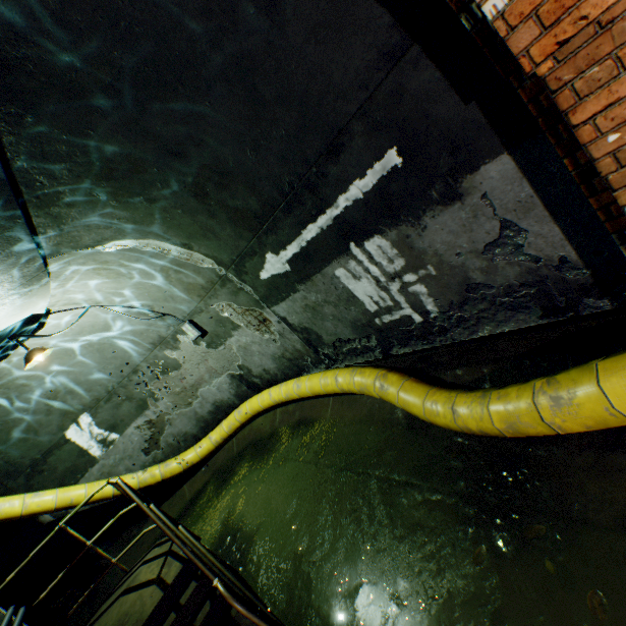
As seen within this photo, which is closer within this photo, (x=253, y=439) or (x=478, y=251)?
(x=478, y=251)

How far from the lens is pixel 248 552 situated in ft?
16.1

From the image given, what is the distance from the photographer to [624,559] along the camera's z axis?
2.06 m

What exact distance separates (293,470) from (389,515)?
2.48 meters

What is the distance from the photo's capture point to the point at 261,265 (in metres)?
4.82

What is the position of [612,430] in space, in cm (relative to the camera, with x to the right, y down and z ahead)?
(228, 89, 245)

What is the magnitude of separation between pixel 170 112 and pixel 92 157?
90cm

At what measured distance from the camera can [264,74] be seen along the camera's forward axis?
2.44 metres

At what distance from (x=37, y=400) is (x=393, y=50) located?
8.70 meters

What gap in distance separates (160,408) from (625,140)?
8995 millimetres

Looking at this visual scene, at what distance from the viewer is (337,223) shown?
3.52 m

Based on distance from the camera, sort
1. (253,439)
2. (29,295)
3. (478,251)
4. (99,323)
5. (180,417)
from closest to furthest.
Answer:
(478,251) → (29,295) → (99,323) → (253,439) → (180,417)

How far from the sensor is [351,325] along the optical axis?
4729mm

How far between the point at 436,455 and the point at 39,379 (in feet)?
25.1

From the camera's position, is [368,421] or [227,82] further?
[368,421]

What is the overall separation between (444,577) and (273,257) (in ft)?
12.7

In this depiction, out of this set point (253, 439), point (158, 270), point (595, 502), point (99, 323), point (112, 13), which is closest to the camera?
point (112, 13)

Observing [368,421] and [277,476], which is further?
[277,476]

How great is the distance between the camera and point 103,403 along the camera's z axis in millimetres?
7718

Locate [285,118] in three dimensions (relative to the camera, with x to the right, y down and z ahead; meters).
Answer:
(-0.23, -1.64, 2.75)

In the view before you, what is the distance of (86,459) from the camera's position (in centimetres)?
758

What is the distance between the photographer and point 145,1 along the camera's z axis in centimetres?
194

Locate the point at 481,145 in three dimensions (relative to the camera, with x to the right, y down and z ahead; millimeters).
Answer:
(1214, -1204, 2316)
